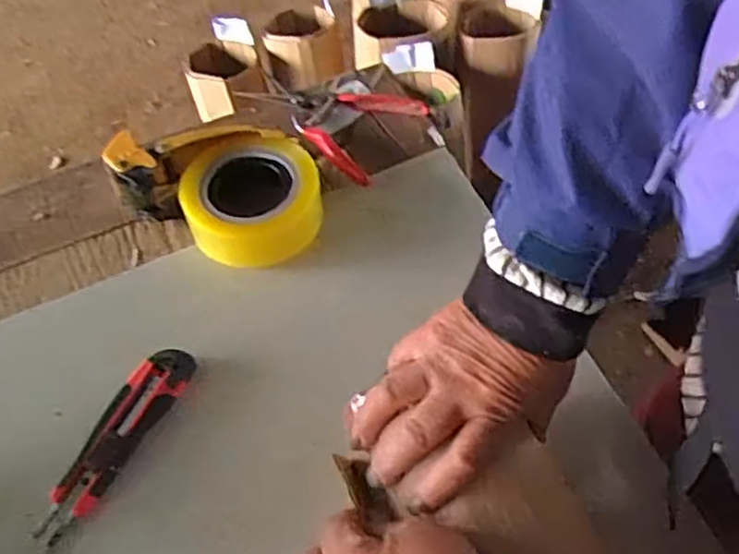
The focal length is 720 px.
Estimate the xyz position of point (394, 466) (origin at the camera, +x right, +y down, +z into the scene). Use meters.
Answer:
(0.015, 0.113, 0.429)

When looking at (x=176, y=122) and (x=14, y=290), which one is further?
(x=176, y=122)

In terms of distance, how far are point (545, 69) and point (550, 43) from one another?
1.3 cm

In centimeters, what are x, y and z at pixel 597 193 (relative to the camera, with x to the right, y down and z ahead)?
(11.8, -4.3, 37.3)

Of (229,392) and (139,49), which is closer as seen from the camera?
(229,392)

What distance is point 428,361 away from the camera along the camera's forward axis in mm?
440

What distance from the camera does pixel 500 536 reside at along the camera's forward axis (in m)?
0.425

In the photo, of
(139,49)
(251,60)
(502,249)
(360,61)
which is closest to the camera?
(502,249)

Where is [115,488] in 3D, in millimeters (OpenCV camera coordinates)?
(-188, 157, 531)

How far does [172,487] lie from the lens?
53.7 centimetres

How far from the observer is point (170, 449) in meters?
0.548

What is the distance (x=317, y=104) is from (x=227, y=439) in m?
0.356

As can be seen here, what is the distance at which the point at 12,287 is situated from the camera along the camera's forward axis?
63.1 centimetres

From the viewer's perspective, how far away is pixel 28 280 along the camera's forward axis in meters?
0.635

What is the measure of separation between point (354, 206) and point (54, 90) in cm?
136.2

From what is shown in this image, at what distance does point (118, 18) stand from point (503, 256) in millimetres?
1730

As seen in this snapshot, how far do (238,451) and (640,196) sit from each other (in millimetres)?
352

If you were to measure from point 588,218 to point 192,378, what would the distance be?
338 millimetres

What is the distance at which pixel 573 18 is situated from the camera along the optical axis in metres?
0.332

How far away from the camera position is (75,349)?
58.4cm

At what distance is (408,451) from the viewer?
424mm

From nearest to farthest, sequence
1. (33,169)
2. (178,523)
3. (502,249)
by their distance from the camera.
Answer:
(502,249), (178,523), (33,169)

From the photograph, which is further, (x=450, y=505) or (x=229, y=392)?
(x=229, y=392)
